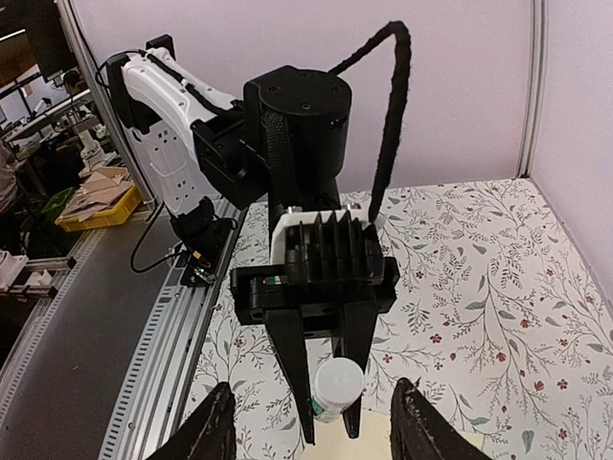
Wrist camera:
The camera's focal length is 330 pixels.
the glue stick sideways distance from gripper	0.5 in to the right
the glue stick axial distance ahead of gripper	1.0 in
